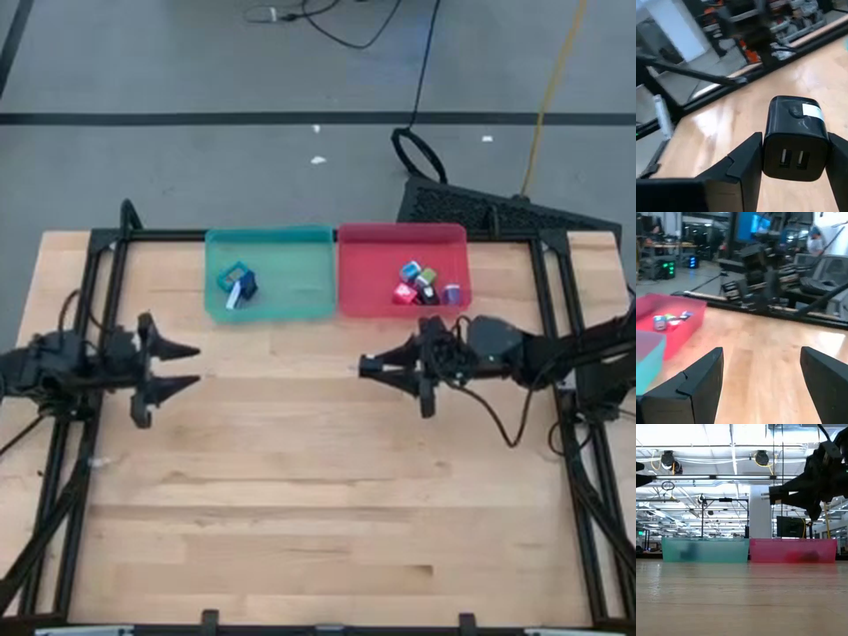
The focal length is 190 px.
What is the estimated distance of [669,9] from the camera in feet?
14.583

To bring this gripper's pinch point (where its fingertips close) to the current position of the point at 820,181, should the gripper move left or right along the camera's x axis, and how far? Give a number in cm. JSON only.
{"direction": "right", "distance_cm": 7.3}

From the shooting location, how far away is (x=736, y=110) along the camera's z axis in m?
0.519

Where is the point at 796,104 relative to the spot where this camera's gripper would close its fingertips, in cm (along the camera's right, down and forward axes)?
(0.4, -2.1, 0.2)

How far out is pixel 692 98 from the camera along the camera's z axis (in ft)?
2.405

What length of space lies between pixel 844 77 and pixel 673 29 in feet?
16.002

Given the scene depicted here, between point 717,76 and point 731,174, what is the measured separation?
0.581 m

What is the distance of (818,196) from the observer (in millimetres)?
218

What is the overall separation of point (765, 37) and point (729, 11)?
18.8 cm

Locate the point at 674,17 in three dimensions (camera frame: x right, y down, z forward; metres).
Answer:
(-1.462, -1.959, 4.517)

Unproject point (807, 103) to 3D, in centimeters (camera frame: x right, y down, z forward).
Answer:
(3.9, -0.2, 10.9)

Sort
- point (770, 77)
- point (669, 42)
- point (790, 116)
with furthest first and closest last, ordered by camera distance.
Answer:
1. point (669, 42)
2. point (770, 77)
3. point (790, 116)

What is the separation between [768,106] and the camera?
44.5 centimetres

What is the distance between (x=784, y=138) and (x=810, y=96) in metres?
0.321

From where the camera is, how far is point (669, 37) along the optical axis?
466.4cm

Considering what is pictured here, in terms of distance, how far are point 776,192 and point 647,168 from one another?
377 millimetres

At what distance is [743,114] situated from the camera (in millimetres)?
481

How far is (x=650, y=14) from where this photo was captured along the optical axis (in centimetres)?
446.6

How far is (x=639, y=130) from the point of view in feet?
2.516

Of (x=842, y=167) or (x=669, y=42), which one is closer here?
(x=842, y=167)

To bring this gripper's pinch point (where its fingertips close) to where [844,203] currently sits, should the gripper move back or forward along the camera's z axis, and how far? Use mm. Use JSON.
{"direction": "back", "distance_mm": 33}

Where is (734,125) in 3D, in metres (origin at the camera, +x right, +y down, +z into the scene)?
(-0.016, 0.047, 0.460)

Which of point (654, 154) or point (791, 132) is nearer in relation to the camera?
point (791, 132)

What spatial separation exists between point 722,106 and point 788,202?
390mm

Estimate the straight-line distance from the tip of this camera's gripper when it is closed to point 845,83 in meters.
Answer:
0.310

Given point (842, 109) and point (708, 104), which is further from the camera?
point (708, 104)

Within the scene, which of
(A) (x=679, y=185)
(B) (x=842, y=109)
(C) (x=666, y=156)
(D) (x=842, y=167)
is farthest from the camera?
(C) (x=666, y=156)
